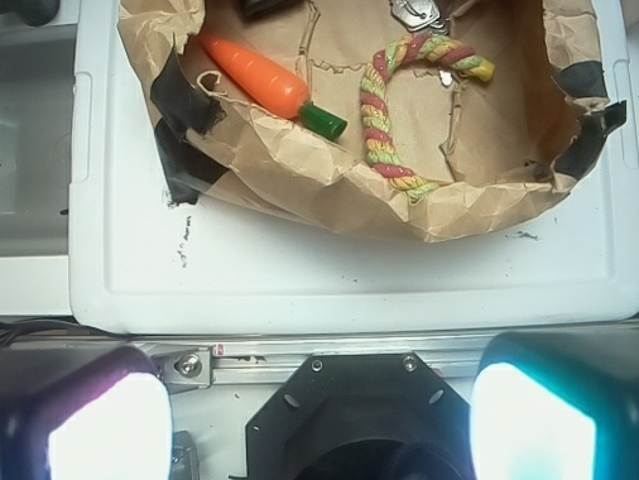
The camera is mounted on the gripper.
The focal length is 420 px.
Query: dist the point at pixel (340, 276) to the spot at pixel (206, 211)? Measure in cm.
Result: I get 9.9 cm.
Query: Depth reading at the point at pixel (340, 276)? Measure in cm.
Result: That's 27.7 cm.
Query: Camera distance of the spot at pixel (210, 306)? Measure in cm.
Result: 27.3 cm, roughly.
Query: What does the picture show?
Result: A robot gripper's camera looks at an open brown paper bag on a white surface, holding a toy carrot, a colourful twisted rope and a few other items.
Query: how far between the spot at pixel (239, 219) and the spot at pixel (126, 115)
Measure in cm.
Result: About 10.7 cm.
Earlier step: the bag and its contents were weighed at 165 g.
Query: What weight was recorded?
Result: The recorded weight was 165 g.
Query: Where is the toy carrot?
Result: in the brown paper bag
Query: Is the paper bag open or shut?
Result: The paper bag is open.
